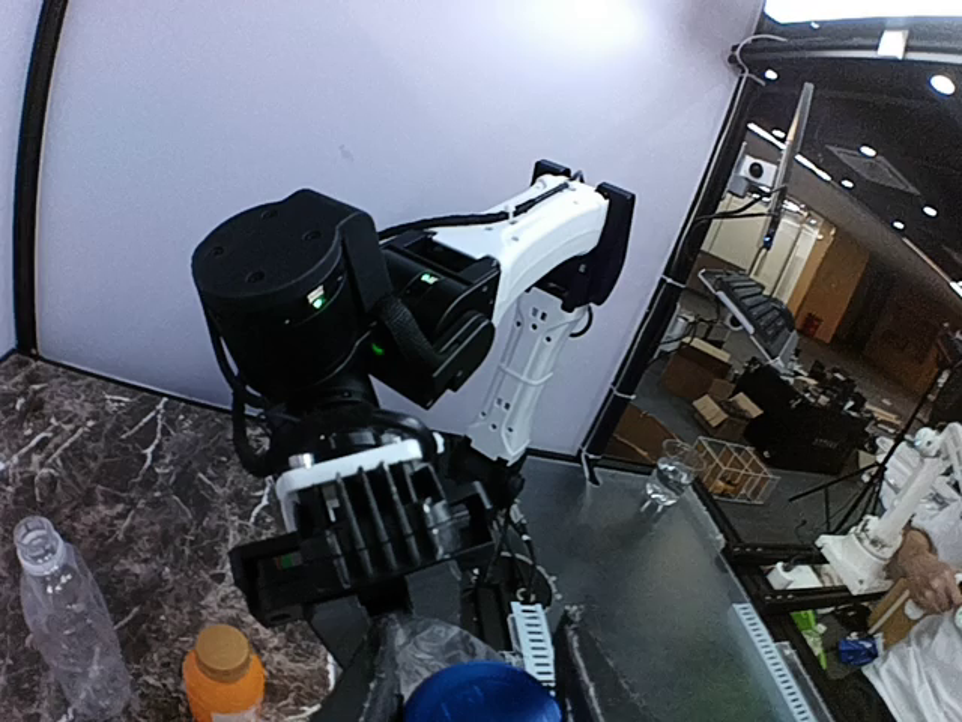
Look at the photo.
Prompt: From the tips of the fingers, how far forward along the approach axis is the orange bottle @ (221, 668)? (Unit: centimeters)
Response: 10.6 centimeters ahead.

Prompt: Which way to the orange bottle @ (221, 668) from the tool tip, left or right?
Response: The orange bottle @ (221, 668)? left.

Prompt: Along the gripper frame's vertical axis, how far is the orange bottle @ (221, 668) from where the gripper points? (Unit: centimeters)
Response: The up/down offset of the orange bottle @ (221, 668) from the tool axis, in the tool frame, is 21.1 centimeters down.

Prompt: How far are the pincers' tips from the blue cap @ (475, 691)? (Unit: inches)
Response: The fingertips are 0.9 inches from the blue cap @ (475, 691).

